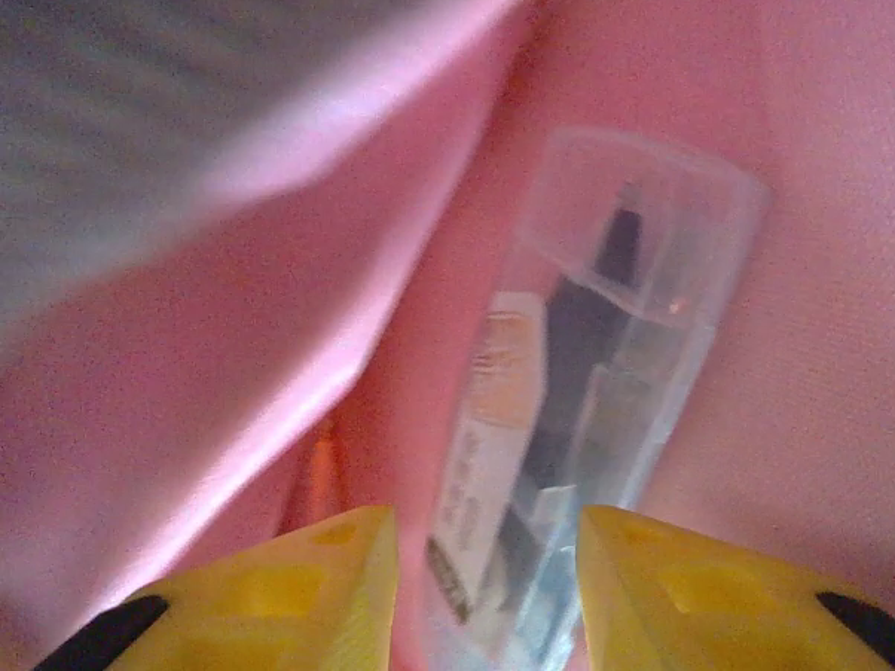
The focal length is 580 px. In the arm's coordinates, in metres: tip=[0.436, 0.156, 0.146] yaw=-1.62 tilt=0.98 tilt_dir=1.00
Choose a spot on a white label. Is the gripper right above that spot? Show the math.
White label: pixel (503, 396)
Going straight down, the gripper lands at: (572, 508)
Error right in the picture ≈ -0.017 m
Error up in the picture ≈ 0.019 m
Picture right, in the arm's axes = (cos(yaw), sin(yaw)) = (cos(-1.62), sin(-1.62)) = (-0.049, -0.999)
Picture up, in the arm's axes = (-sin(yaw), cos(yaw)) = (0.999, -0.049)
Move = error right × picture right + error up × picture up = -0.017 × (-0.049, -0.999) + 0.019 × (0.999, -0.049) = (0.020, 0.016) m
New position = tip + move = (0.436, 0.156) + (0.020, 0.016) = (0.456, 0.172) m
Length of the move = √(0.020² + 0.016²) = 0.026 m
Lined up (within 0.02 m)? 0.026 ≥ 0.02, so no
